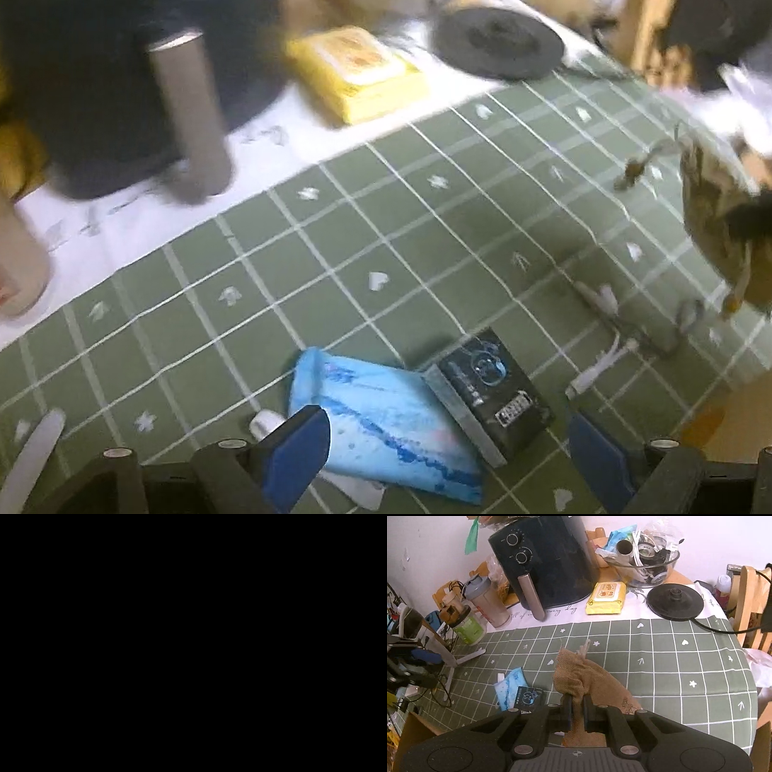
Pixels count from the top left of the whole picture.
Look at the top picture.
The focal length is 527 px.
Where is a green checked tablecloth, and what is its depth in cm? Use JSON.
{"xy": [383, 220], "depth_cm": 40.4}
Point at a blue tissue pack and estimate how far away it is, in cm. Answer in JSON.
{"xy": [378, 426], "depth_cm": 30.4}
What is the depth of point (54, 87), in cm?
26.9
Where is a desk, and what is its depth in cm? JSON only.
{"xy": [455, 220], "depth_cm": 41.3}
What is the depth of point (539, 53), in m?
0.53
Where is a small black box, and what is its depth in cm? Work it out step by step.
Location: (491, 397)
Edge pixels: (455, 348), (526, 445)
Apparent span = √((526 - 455)² + (445 - 348)²) = 120 px
Actual span ≈ 7.2 cm
Depth = focal length · actual span / apparent span = 527 · 7.2 / 120 = 31.6 cm
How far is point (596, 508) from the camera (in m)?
0.31
